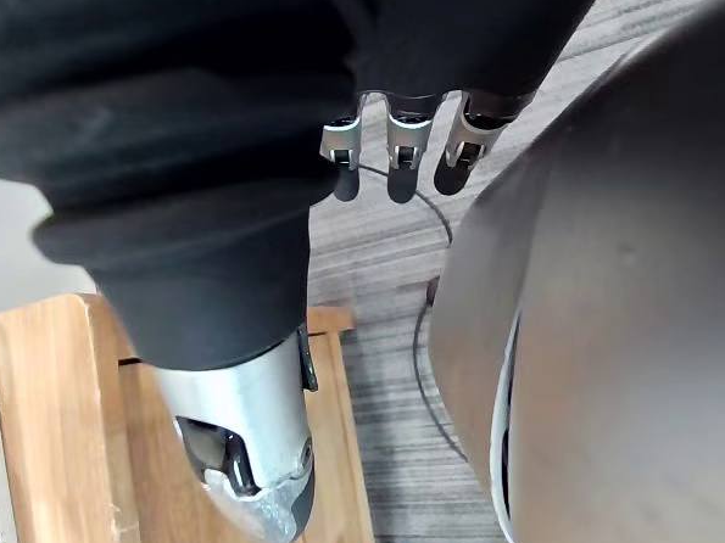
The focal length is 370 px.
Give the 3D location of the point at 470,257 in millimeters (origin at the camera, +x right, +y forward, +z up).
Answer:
(41, 141, 5)

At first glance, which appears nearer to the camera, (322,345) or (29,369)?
(29,369)

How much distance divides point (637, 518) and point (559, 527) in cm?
2.2

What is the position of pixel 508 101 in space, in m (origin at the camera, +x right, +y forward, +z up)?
(0.039, 0.102, 0.046)

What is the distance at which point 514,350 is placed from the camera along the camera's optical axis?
0.099 metres

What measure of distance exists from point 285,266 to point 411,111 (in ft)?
0.262

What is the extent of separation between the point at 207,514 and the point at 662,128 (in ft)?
1.019

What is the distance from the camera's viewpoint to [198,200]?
47mm

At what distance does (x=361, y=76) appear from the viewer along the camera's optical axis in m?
0.067

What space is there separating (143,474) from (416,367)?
0.416 meters

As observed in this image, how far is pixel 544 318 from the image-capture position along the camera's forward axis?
8.9 cm

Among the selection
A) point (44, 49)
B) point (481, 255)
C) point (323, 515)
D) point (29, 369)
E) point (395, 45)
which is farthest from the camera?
point (323, 515)

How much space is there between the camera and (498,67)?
3.09 inches

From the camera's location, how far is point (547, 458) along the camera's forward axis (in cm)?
8.7

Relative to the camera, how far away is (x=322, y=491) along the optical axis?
0.432 meters

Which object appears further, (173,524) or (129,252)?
(173,524)

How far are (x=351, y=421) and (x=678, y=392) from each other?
1.732 feet

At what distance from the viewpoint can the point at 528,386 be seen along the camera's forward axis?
0.093 metres

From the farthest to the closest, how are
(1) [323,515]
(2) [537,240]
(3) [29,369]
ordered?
1. (1) [323,515]
2. (3) [29,369]
3. (2) [537,240]

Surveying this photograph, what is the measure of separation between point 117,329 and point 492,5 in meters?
0.238

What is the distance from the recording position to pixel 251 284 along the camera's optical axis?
59 mm

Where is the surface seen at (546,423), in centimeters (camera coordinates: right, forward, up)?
(4.3, 8.7, -3.6)
